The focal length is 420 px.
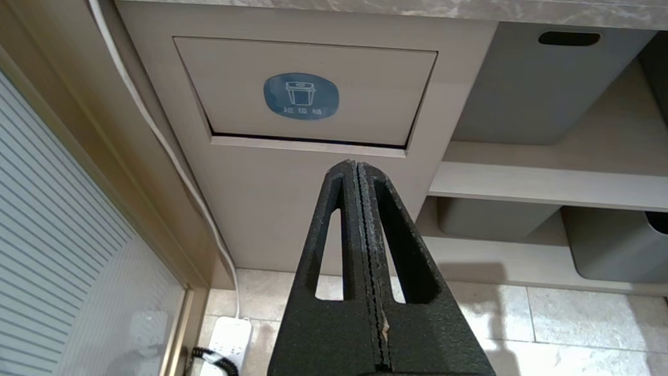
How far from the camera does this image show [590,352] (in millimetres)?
1060

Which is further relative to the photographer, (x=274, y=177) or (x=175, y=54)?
(x=274, y=177)

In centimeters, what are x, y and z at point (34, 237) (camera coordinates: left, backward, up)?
(34.5, -47.1, -5.7)

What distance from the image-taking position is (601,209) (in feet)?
3.296

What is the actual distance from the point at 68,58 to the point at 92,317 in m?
0.378

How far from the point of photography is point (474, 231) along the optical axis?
43.95 inches

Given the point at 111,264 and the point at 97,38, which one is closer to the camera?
the point at 97,38

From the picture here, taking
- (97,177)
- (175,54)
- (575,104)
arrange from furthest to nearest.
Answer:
(575,104) → (97,177) → (175,54)

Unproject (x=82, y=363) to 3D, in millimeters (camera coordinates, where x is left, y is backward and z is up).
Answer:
(368, -598, -256)

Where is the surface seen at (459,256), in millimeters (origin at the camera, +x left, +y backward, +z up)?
(-332, -1142, -183)

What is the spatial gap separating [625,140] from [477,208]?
31.7 cm

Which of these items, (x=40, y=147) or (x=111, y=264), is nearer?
(x=40, y=147)

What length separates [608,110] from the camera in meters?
0.858

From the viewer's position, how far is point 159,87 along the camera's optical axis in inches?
21.46

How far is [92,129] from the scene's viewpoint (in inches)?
20.77

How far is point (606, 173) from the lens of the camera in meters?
0.787

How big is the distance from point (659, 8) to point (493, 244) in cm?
84.7

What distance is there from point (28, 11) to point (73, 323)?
15.78 inches

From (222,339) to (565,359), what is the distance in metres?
0.843

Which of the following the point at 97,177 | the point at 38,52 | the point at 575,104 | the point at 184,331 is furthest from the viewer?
the point at 184,331

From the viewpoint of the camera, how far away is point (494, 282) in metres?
1.125

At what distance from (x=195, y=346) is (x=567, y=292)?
38.08 inches

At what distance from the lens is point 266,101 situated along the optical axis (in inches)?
22.64
